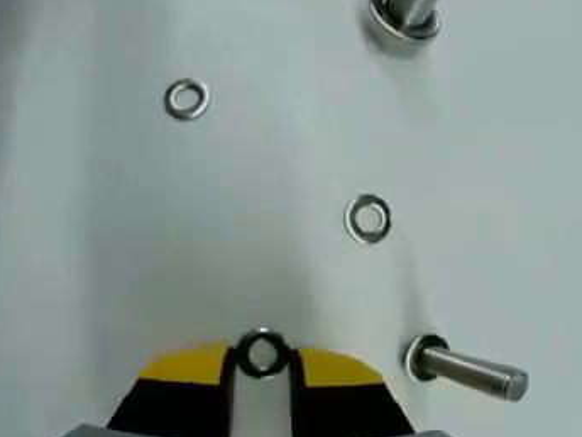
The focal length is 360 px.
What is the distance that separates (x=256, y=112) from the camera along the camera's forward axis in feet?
0.46

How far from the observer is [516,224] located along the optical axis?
0.14 m

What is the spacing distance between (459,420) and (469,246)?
0.251ft

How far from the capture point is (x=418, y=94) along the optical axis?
151mm

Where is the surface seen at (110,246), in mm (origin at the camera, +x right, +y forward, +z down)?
(-67, 123, 11)

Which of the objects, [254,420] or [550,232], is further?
[550,232]

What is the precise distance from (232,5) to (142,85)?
5.9cm

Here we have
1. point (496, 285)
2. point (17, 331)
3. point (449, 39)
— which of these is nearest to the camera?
point (17, 331)

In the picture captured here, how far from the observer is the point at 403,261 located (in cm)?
13.5

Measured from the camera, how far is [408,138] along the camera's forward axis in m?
0.14

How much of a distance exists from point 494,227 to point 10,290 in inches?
8.28

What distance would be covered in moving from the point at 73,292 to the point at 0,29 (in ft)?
0.53

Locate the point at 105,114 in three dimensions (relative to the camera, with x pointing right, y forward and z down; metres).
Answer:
(-0.077, 0.132, -0.043)

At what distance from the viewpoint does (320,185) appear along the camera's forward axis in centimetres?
13.7

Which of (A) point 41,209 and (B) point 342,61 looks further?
(B) point 342,61

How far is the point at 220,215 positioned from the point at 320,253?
3.9 cm

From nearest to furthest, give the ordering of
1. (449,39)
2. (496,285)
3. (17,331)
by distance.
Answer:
(17,331), (496,285), (449,39)

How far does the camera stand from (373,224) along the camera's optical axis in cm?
13.7

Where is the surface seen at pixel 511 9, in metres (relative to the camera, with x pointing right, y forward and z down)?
(0.154, 0.176, -0.133)

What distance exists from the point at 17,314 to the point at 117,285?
0.05m

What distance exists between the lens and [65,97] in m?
0.13

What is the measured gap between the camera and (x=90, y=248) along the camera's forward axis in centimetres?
12.2
